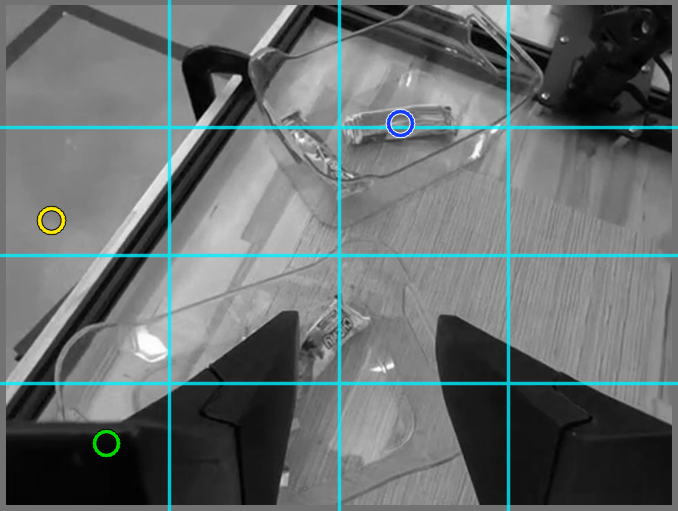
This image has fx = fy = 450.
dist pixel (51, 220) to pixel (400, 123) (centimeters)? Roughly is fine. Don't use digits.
One hundred thirty-five centimetres
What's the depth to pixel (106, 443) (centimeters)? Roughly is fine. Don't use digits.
Three centimetres
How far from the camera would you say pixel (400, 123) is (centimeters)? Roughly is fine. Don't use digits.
Fifty-one centimetres
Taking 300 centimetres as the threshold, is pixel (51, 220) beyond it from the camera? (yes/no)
No
